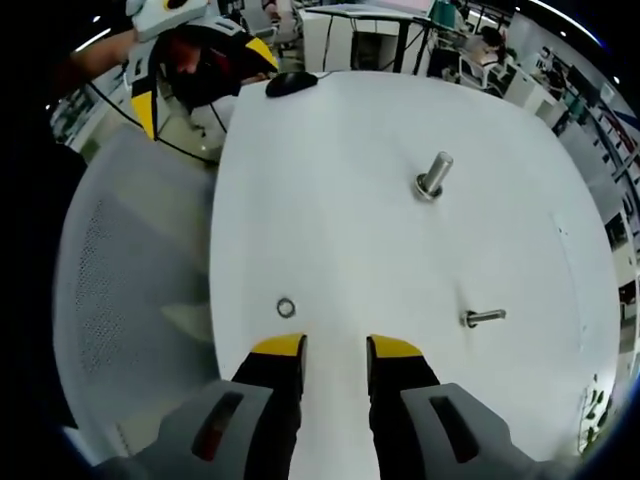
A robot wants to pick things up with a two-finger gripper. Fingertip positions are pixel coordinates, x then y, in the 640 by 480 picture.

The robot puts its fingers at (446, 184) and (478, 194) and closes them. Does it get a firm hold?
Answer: No

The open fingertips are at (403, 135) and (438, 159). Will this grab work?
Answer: No

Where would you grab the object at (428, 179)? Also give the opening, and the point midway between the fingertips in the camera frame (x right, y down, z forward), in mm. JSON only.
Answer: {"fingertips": [[410, 160], [459, 192]], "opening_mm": 65, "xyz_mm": [120, -76, 204]}

